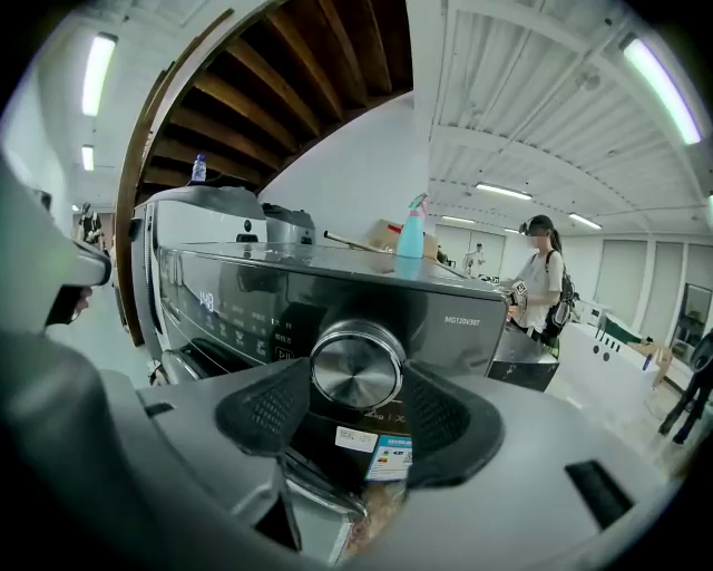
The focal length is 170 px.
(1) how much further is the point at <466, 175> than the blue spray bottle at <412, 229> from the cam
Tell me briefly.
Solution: Something like 89 inches.
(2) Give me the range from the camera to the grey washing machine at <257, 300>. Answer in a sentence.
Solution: Its depth is about 5 inches.
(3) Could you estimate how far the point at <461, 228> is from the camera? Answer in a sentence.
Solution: The camera is 230 inches from the point at <461, 228>.
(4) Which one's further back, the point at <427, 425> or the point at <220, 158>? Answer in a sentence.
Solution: It's the point at <220, 158>.
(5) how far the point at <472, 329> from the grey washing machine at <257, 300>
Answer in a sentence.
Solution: The distance is about 7 inches.
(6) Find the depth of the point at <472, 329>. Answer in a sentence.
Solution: That's 4 inches.
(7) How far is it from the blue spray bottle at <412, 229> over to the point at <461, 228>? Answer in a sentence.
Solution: That's roughly 272 inches.
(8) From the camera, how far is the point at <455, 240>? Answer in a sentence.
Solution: I'd estimate 238 inches.
